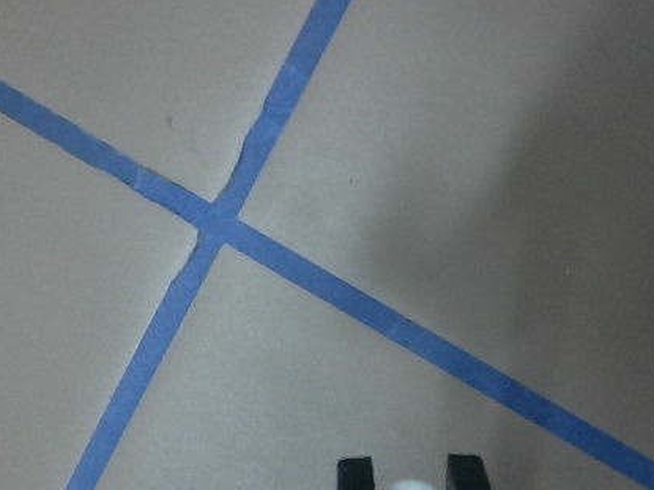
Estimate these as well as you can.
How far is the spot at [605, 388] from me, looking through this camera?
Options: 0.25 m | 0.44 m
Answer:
0.25 m
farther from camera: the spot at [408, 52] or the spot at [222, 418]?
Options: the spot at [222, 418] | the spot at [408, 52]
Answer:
the spot at [222, 418]
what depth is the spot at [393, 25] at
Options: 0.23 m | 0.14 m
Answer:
0.23 m
